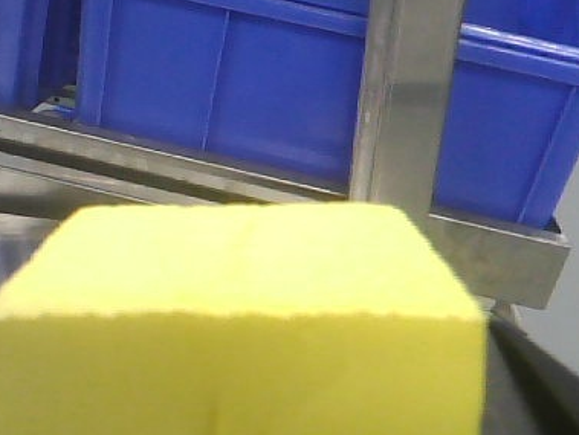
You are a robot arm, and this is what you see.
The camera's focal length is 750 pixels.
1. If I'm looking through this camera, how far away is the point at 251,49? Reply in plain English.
Its depth is about 64.8 cm.
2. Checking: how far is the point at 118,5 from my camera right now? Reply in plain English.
About 64.3 cm from the camera.
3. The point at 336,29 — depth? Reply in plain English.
That's 62.4 cm.
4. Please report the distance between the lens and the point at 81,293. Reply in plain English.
7.8 cm.
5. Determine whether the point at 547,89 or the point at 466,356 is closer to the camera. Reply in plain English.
The point at 466,356 is in front.
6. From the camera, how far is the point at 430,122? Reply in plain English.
I'd say 59.4 cm.
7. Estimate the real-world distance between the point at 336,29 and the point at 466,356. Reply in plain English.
It comes to 57.1 cm.
